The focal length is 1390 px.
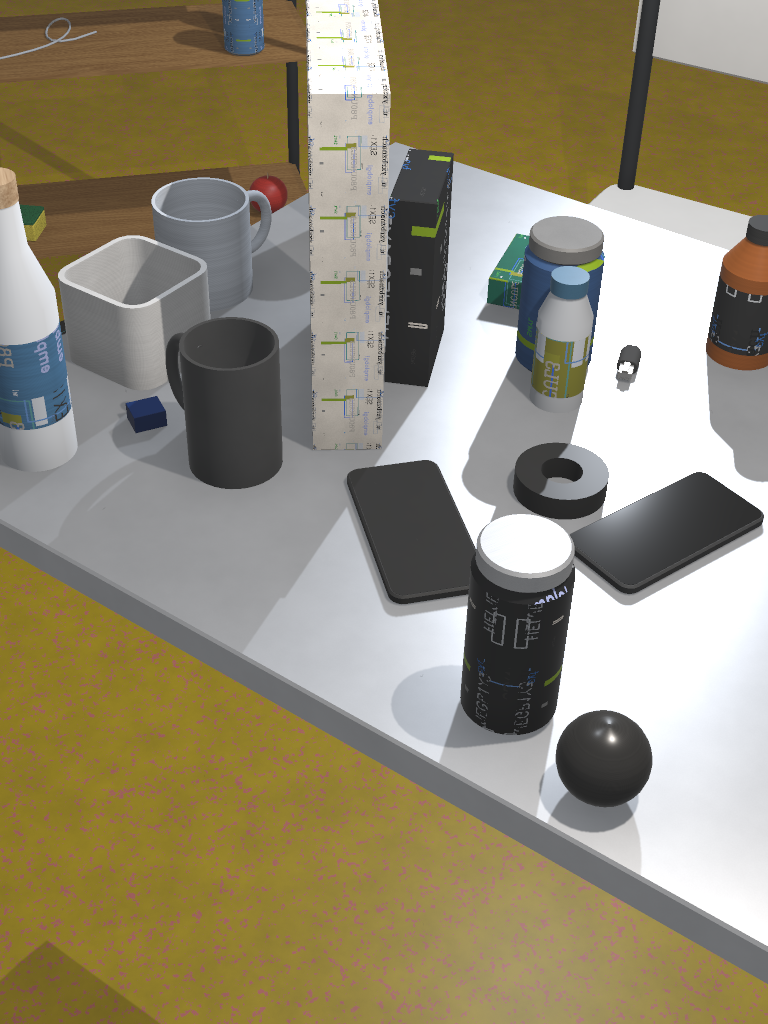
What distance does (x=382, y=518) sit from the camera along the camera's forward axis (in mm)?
1023

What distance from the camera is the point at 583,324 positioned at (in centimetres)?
109.8

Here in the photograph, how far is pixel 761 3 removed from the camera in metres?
2.06

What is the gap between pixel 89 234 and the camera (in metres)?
2.46

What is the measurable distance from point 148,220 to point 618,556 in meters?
1.72

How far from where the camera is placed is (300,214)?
140.9 centimetres

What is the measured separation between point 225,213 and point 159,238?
81 mm

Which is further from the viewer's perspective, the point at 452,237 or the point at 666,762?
the point at 452,237

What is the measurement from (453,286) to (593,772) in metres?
0.62

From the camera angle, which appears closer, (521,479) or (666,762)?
(666,762)

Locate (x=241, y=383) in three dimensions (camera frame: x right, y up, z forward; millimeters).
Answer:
(-103, 93, 1000)

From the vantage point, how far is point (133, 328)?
1.12 meters

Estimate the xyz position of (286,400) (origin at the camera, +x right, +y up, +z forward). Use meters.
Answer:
(-0.081, 0.093, 1.153)

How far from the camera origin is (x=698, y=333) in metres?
1.25

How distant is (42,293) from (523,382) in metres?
0.41

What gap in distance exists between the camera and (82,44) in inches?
91.21
